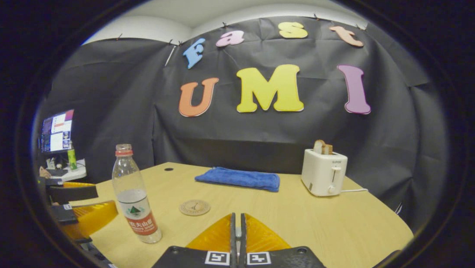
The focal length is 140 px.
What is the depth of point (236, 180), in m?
0.540
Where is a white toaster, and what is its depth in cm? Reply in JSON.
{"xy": [323, 171], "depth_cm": 39.0}
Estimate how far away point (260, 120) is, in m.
0.666
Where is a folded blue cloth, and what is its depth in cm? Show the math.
Pixel: (239, 179)
Opposite edges: (201, 174), (279, 183)
Apparent span = sqrt((279 - 201)^2 + (183 - 174)^2) = 79 px
Actual span: about 32.8 cm
Depth = focal length * actual span / apparent span = 140 * 32.8 / 79 = 58.1 cm
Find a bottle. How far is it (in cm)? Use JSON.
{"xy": [135, 198], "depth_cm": 16.2}
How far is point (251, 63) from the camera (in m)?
0.640
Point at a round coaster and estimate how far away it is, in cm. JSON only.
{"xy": [194, 207], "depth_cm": 34.2}
